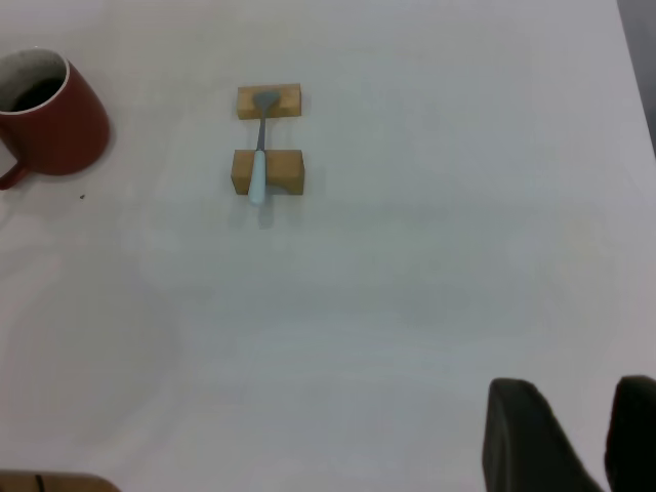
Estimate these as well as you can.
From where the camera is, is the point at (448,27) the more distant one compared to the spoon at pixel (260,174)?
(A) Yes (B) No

A

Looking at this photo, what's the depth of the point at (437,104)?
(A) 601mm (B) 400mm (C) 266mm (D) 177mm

A

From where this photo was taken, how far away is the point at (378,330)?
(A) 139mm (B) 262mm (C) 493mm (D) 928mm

C

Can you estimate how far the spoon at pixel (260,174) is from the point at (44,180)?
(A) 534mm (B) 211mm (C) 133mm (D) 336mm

B

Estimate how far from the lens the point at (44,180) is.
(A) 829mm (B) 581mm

B

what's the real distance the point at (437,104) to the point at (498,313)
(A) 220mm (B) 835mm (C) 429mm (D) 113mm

A

